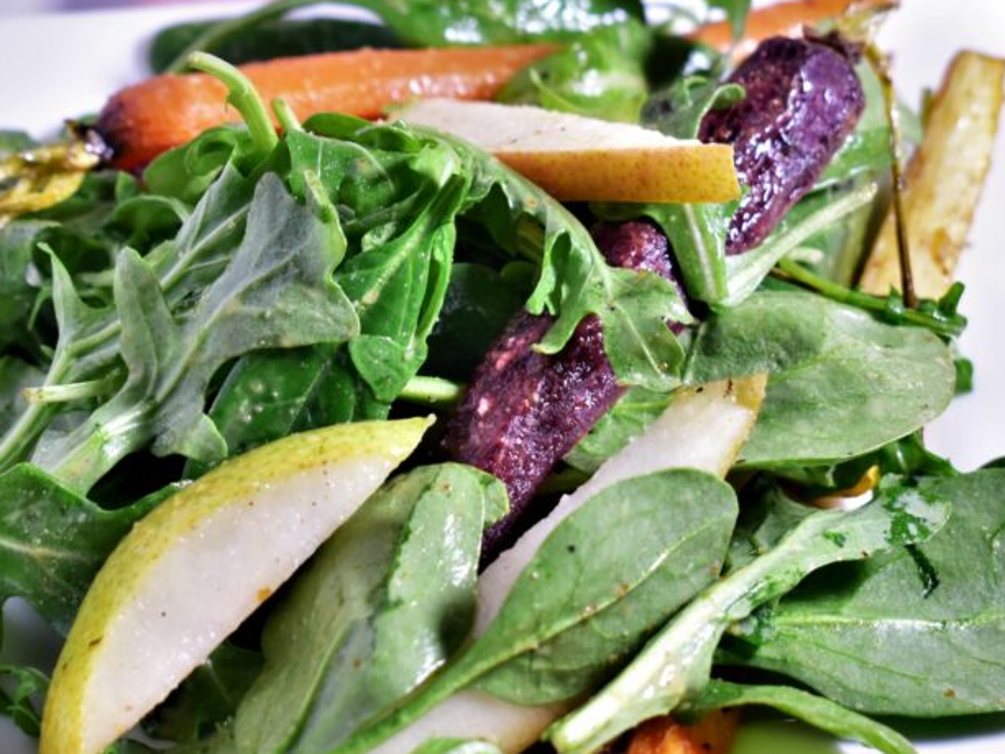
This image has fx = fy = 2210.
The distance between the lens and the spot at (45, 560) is 0.265m.
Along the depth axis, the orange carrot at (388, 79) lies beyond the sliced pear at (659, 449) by 0.075m.
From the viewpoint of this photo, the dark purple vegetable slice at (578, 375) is 0.279m away.
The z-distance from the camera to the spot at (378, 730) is 0.245m.
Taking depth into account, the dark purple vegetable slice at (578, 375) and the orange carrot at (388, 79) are 0.092m apart.
